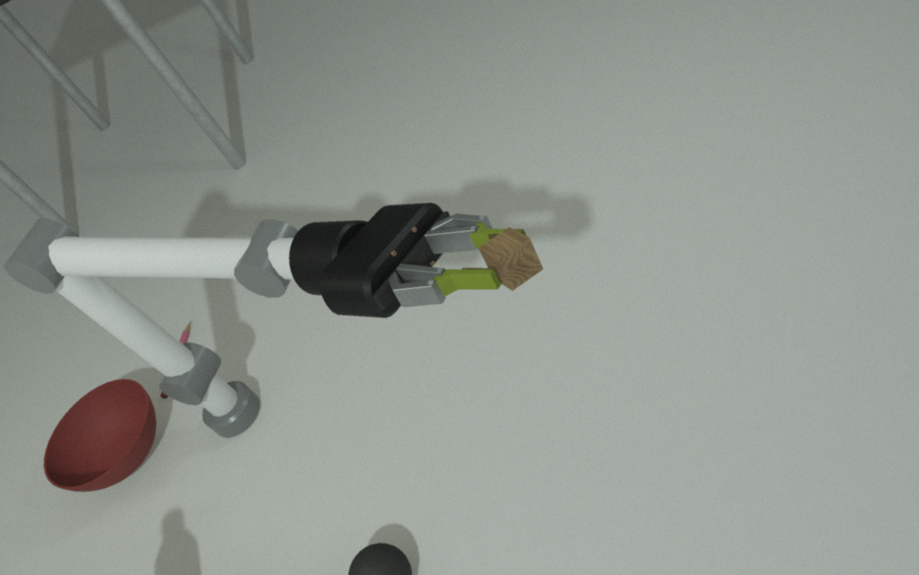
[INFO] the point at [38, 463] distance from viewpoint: 121 cm
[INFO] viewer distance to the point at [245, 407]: 107 cm
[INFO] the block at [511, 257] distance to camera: 63 cm
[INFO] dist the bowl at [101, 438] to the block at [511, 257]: 82 cm
